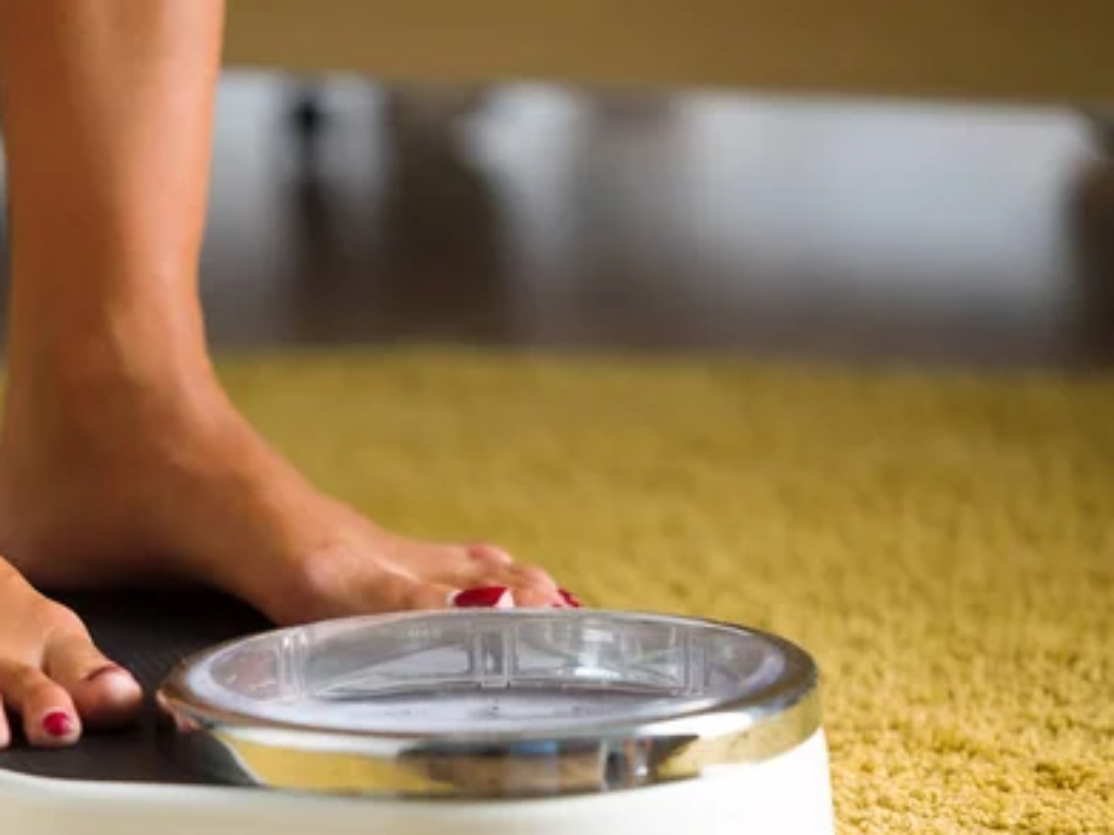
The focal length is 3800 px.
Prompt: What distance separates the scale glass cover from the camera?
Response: 1.29 metres.

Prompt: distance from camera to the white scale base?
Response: 1.21 metres.

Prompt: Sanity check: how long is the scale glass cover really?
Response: 0.22 metres.

